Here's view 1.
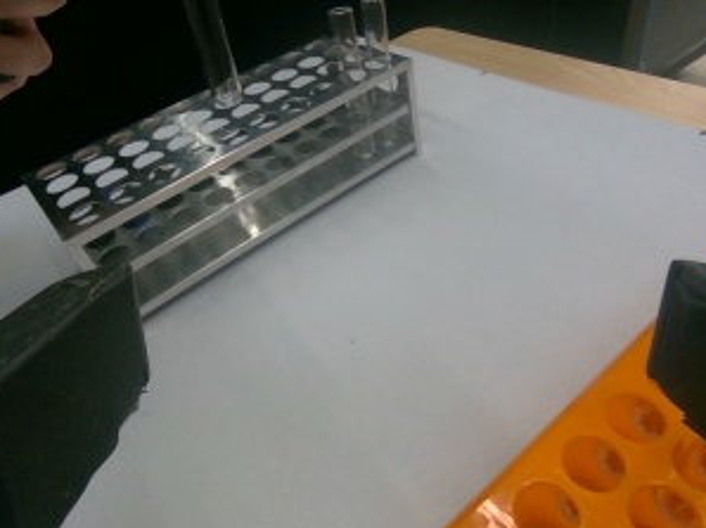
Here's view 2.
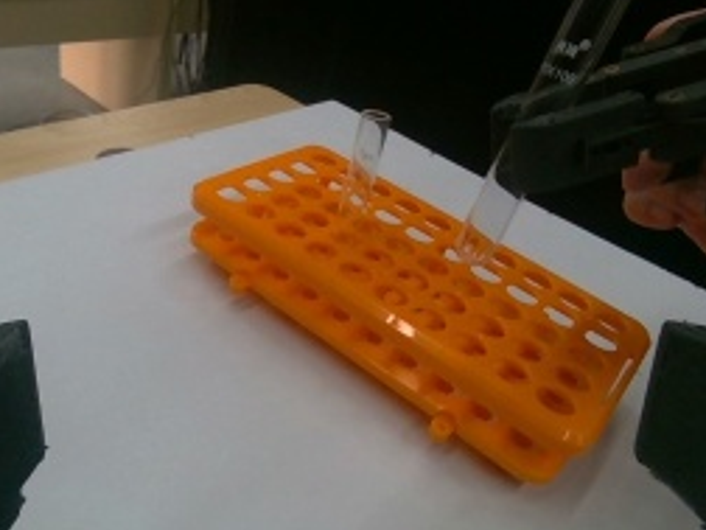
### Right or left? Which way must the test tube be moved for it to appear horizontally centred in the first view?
Right

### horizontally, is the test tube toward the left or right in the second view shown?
Right

